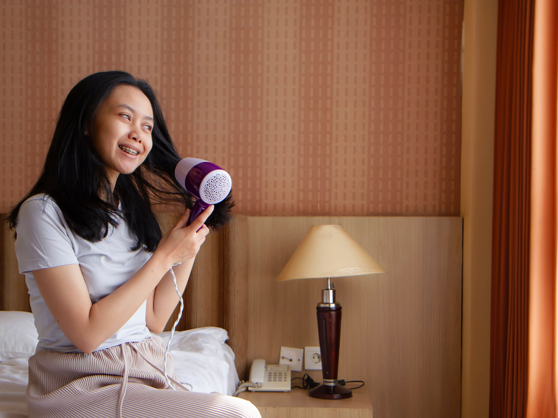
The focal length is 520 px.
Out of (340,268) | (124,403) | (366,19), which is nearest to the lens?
(124,403)

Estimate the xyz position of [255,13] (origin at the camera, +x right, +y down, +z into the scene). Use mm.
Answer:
(-113, -916, 2427)

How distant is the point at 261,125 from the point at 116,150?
51.6 inches

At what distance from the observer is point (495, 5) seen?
2.18 metres

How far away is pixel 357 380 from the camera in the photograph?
2.31 metres

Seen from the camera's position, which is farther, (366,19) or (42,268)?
(366,19)

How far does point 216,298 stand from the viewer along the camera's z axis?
7.43ft

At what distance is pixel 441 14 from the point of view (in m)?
2.37

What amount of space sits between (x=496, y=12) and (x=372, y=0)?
533 mm

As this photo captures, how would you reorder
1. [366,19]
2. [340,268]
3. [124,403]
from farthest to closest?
[366,19] > [340,268] > [124,403]

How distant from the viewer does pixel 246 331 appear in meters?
2.28

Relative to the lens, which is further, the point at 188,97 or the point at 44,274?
the point at 188,97

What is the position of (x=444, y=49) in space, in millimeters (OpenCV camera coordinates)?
(740, -716, 2373)

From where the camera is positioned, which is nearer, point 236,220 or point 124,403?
point 124,403

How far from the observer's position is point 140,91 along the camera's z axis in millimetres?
1250

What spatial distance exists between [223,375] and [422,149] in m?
1.32

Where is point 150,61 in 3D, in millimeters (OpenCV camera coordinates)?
(-611, -703, 2443)

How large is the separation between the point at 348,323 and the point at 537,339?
2.75 ft

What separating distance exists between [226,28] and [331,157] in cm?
78

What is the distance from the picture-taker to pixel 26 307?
2.28 metres

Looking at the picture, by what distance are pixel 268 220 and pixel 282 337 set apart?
0.52 metres

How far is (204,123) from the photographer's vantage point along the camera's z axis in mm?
2436

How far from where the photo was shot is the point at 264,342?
2.33 metres
